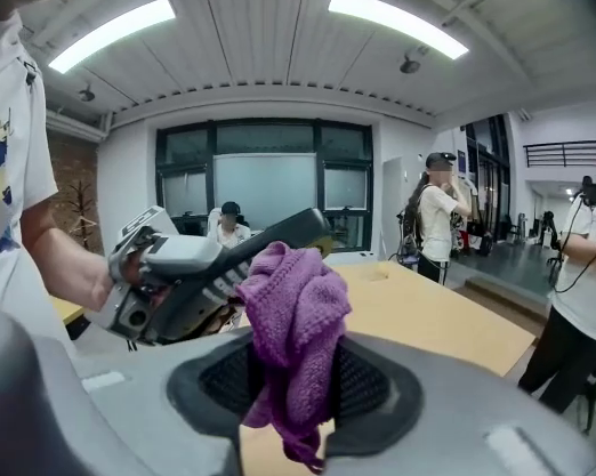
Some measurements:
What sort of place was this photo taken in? It is an indoor room with white walls, a large window and several people around a table.
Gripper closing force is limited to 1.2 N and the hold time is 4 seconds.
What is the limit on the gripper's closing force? 1.2 N
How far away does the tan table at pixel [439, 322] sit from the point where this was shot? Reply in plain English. Somewhere near 0.47 metres.
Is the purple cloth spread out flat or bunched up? The purple cloth is bunched up.
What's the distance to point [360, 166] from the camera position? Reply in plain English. Roughly 2.57 metres.
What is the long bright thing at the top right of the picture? A ceiling light
